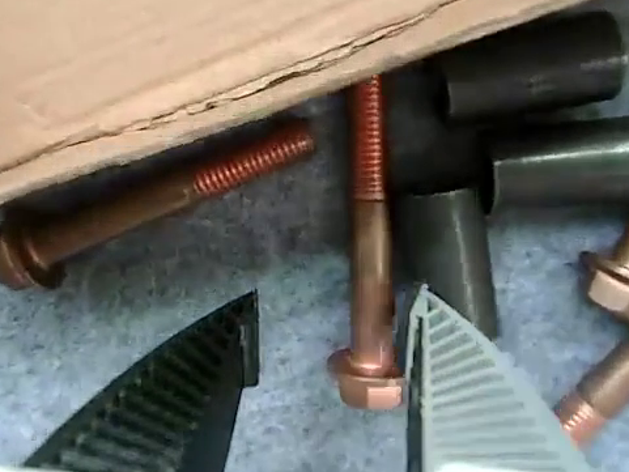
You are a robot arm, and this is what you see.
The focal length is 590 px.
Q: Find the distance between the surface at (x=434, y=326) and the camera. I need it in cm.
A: 10.8
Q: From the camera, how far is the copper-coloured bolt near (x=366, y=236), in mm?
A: 118
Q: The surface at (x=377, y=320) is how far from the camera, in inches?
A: 4.8
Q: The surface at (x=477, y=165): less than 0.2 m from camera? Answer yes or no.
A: Yes.
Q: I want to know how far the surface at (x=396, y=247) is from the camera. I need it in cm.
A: 12.1
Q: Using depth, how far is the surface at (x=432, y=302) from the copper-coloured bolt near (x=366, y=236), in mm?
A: 18
